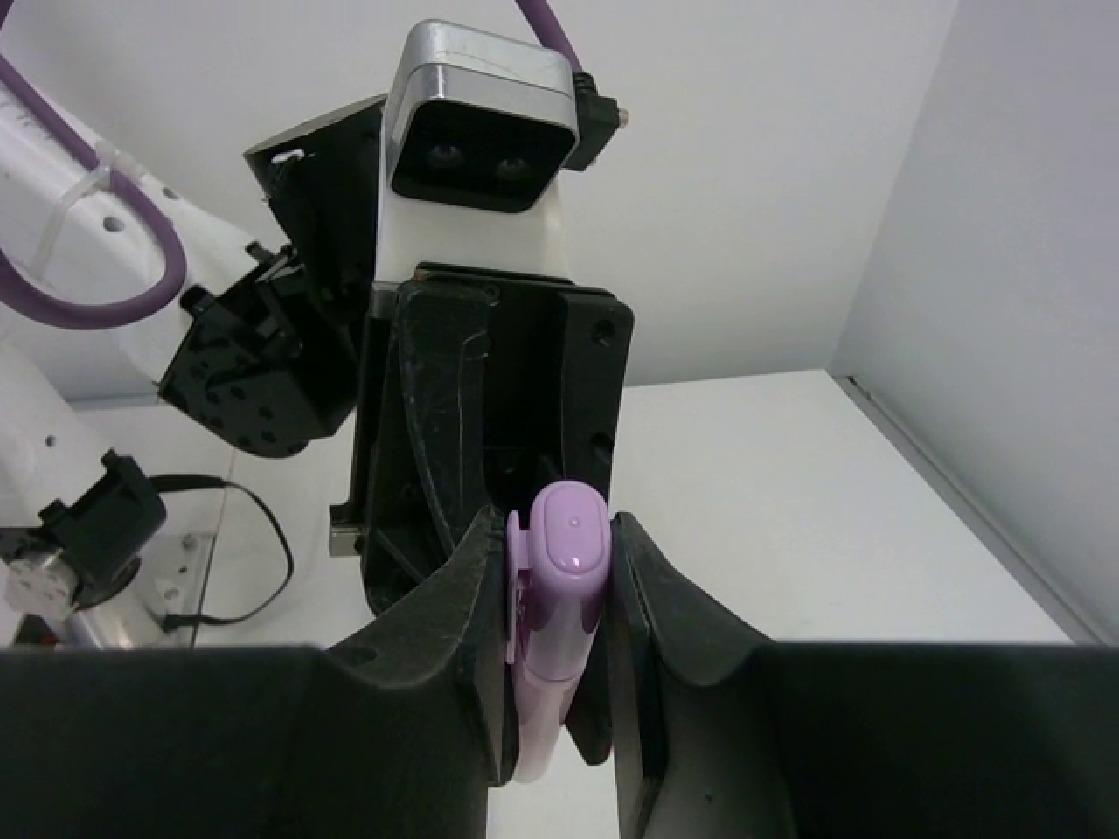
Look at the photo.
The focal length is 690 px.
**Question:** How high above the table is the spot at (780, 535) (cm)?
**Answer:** It's 0.0cm up.

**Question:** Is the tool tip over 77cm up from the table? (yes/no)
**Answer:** No

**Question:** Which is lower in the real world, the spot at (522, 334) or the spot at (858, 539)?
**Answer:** The spot at (858, 539) is lower.

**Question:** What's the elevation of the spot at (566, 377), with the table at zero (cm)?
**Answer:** It's 35.4cm up.

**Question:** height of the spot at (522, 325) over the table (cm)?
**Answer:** It's 36.0cm up.

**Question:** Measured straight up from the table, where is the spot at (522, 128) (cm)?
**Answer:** It's 41.0cm up.

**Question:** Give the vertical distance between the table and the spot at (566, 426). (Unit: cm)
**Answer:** It's 34.4cm up.

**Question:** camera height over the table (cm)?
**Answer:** It's 45.7cm up.

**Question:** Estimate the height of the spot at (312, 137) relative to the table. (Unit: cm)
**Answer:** Its height is 38.9cm.

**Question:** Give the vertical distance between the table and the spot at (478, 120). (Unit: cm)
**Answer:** Its height is 41.2cm.

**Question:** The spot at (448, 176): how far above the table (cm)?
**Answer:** It's 39.5cm up.

